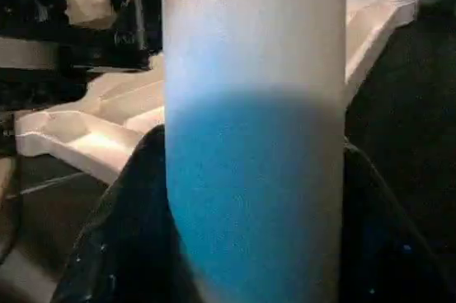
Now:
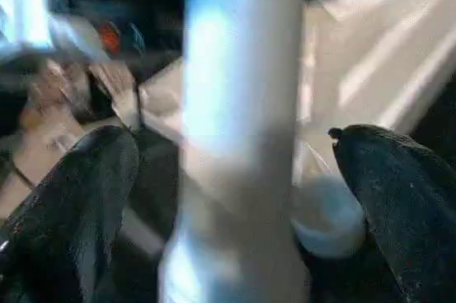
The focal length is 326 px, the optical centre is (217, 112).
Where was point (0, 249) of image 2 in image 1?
on the gripper
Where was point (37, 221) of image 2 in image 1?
on the gripper
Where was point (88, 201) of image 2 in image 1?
on the gripper
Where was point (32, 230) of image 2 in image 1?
on the gripper
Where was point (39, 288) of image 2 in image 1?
on the gripper
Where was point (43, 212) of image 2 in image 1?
on the gripper
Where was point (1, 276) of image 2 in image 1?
on the gripper
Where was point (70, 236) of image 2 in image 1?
on the gripper
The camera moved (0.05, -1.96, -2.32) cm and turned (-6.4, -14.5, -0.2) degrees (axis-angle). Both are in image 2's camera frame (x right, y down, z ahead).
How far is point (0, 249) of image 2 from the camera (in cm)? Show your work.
In image 1: it moves with the camera, so can't triangulate
Depth ≈ 5.2 cm
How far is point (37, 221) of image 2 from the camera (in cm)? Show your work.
In image 1: it moves with the camera, so can't triangulate
Depth ≈ 5.8 cm
